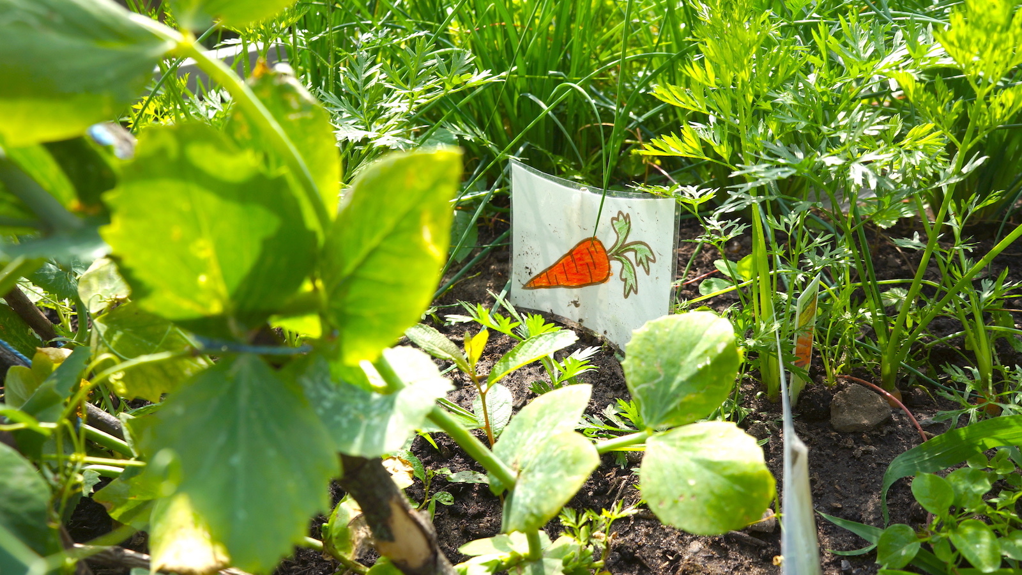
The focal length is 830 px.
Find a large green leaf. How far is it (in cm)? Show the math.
Position in the image: (207, 232)
Opposite edges: (138, 144), (271, 312)
Apparent size = √((271 − 138)² + (312 − 144)²) = 214 px
Actual size ≈ 5.3 cm
Distance from the camera = focal length × actual size ÷ apparent size = 830 × 5.3 ÷ 214 = 20.6 cm
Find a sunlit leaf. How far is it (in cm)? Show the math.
Position in the image: (389, 250)
Opposite edges: (347, 362), (424, 151)
Apparent size = √((424 − 347)² + (362 − 151)²) = 225 px
Actual size ≈ 5.7 cm
Distance from the camera = focal length × actual size ÷ apparent size = 830 × 5.7 ÷ 225 = 21.0 cm
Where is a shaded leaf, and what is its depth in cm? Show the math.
Position in the image: (248, 457)
Opposite edges: (214, 365), (282, 556)
Apparent size = √((282 − 214)² + (556 − 365)²) = 203 px
Actual size ≈ 4.9 cm
Distance from the camera = focal length × actual size ÷ apparent size = 830 × 4.9 ÷ 203 = 20.0 cm
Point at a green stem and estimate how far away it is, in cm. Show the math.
Position in the image: (917, 280)
Opposite edges: (884, 387), (972, 125)
Apparent size = √((972 − 884)² + (387 − 125)²) = 276 px
Actual size ≈ 14.4 cm
Distance from the camera = focal length × actual size ÷ apparent size = 830 × 14.4 ÷ 276 = 43.3 cm
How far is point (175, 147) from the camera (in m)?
0.196
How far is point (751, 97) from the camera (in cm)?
39.6
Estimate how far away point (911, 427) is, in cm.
44.1
